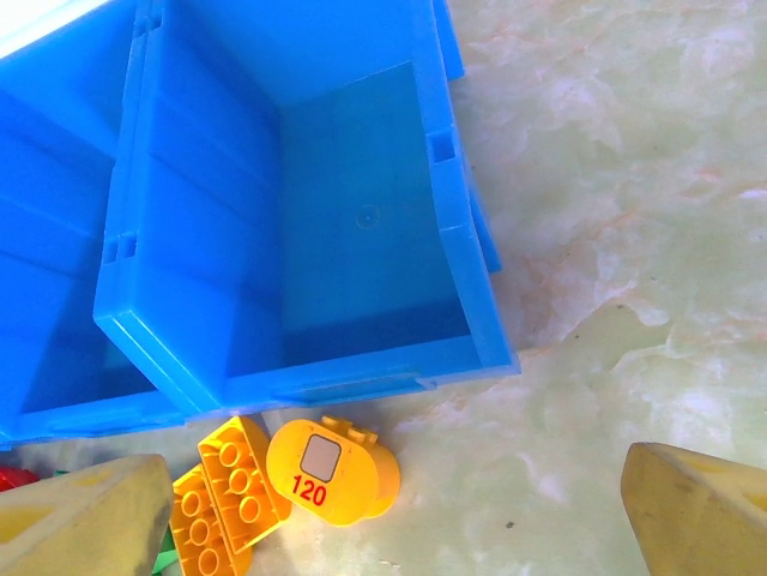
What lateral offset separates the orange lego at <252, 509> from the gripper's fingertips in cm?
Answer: left by 7.4
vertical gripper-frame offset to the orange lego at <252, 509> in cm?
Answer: down by 13.8
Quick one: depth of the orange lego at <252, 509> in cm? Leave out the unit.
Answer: 24.7
